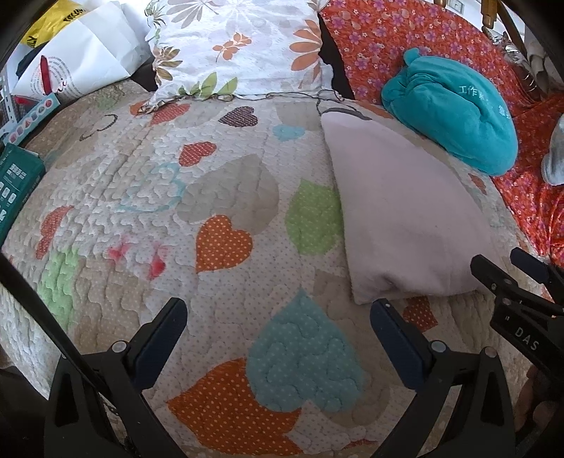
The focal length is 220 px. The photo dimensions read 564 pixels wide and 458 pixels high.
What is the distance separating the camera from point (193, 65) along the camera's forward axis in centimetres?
33.3

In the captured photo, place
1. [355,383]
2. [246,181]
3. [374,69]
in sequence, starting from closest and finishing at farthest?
1. [355,383]
2. [246,181]
3. [374,69]

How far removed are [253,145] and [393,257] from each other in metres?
0.24

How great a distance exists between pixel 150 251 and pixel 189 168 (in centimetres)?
13.2

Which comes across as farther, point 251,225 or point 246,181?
point 246,181

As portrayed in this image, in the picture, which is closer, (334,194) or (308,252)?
(308,252)

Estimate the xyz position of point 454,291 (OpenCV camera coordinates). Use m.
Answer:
(0.161, 0.050, 0.146)

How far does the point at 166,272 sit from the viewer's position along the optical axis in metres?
0.17

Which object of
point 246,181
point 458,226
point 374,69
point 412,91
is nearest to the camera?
point 458,226

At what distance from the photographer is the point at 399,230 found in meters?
0.15

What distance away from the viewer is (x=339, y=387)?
125 millimetres

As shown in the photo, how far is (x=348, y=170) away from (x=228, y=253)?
14.2 cm

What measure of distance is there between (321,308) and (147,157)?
319 mm

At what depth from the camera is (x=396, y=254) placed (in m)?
0.14

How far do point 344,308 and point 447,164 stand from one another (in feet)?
1.25

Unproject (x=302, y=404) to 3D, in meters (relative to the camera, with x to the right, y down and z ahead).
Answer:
(0.016, 0.117, 0.118)

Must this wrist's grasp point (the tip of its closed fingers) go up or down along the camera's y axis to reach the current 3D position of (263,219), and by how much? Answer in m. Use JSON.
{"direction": "up", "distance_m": 0.052}

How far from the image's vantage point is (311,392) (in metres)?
0.12

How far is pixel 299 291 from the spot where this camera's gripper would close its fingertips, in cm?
4.2

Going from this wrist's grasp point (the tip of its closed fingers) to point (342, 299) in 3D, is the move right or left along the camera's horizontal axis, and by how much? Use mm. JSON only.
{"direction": "right", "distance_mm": 52}

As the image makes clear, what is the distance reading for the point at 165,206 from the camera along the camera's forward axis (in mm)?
219

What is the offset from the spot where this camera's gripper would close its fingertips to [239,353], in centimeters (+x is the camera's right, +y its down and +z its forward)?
(-2.8, 4.9, 0.8)

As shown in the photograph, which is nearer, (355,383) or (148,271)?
(355,383)

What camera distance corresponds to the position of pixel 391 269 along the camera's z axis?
138mm

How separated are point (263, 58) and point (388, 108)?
12.23 inches

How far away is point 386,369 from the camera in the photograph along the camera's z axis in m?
0.13

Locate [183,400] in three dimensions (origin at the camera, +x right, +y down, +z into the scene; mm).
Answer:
(-70, 119, 113)
